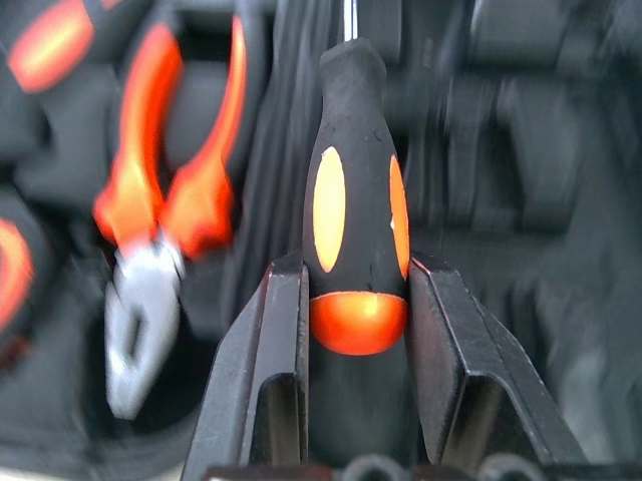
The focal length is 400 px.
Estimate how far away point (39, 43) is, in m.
0.155
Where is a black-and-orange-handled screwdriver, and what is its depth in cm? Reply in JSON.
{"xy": [355, 220], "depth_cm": 8.5}
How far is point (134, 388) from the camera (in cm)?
10.7
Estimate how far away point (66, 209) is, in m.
0.132
